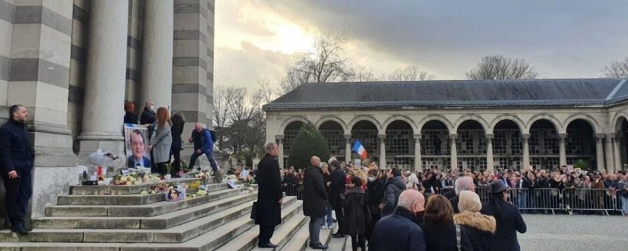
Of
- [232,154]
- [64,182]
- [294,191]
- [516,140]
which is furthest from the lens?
[232,154]

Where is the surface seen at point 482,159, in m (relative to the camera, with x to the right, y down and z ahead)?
(14.21, 2.90, 38.02)

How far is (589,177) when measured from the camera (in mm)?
19332

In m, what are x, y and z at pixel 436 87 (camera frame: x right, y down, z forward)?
(10.81, -3.38, 39.71)

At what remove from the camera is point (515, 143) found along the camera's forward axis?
3793 cm

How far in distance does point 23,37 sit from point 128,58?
4.95 m

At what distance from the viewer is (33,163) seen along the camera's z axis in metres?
6.39

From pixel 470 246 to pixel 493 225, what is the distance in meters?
0.57

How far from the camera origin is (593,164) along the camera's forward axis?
3701 cm

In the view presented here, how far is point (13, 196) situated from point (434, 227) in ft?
17.9

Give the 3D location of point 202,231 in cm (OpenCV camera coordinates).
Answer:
(-166, 156, 663)

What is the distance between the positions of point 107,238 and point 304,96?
110 feet

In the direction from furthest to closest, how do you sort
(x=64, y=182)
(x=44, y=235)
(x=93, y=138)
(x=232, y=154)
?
(x=232, y=154), (x=93, y=138), (x=64, y=182), (x=44, y=235)

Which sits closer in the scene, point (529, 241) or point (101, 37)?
point (101, 37)

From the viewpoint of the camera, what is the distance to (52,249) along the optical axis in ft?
18.4

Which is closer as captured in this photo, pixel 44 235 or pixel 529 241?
pixel 44 235

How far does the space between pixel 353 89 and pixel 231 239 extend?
34.0 metres

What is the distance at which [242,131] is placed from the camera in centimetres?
5598

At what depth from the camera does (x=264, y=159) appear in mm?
6948

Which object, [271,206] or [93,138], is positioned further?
[93,138]

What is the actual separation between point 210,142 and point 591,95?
119ft

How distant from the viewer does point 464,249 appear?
156 inches

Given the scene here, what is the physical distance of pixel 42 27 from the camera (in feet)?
22.8
